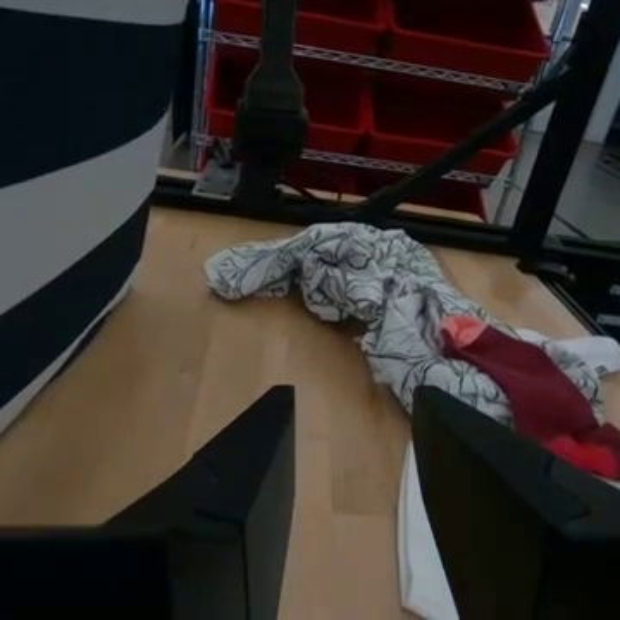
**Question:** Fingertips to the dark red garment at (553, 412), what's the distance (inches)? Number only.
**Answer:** 11.5

